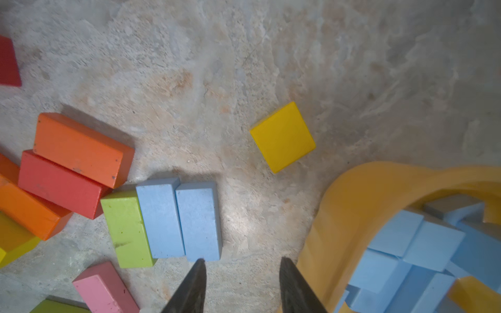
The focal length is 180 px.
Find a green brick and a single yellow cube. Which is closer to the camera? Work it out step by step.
Green brick: pixel (126, 230), depth ~ 14.3 cm
Single yellow cube: pixel (283, 137), depth ~ 10.6 cm
Comparison: 10.6 < 14.3
Closer: single yellow cube
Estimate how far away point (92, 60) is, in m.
0.13
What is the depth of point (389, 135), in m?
0.13
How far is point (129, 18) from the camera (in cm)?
12.0
